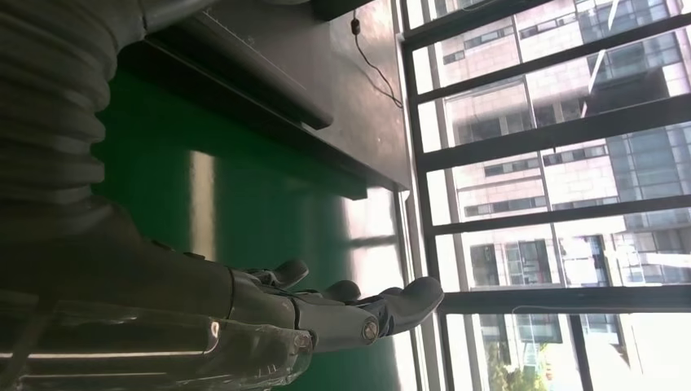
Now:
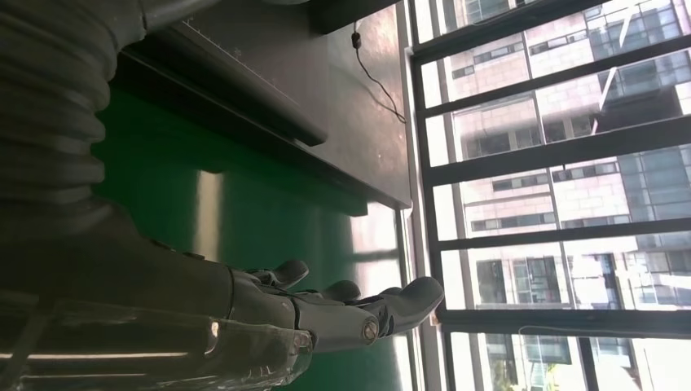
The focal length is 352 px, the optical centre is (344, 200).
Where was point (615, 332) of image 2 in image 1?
[604, 309]
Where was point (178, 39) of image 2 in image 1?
[196, 26]
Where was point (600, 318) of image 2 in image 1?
[590, 296]
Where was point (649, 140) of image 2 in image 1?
[636, 122]
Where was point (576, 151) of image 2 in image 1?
[566, 134]
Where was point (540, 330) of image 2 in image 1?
[532, 309]
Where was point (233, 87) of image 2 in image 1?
[245, 72]
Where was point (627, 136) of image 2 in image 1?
[616, 119]
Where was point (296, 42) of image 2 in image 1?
[300, 28]
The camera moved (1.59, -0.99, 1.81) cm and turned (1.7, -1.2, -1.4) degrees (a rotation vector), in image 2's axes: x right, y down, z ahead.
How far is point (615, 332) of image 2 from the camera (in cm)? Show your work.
In image 1: (604, 309)
Lens distortion: small
Corrected for the turn = (604, 309) rotated by (-1.7, 1.2, 1.4) degrees = (615, 329)
Shift in y = 329 − 332 = -3 px, too small to triangulate
Depth ≈ 189.3 cm
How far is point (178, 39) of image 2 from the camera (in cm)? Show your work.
In image 1: (196, 26)
Lens distortion: small
Corrected for the turn = (196, 26) rotated by (-1.7, 1.2, 1.4) degrees = (211, 37)
Shift in x = 211 − 178 = 33 px
Pixels from centre = 211 − 344 = -133 px
Depth = (focal length × move right − pixels from centre × move ahead) ÷ shift = (352 × 1.59 − (-133) × 1.81) ÷ 33 = (559.68 − (-240.73)) ÷ 33 = 800.41 ÷ 33 = 24.3 cm
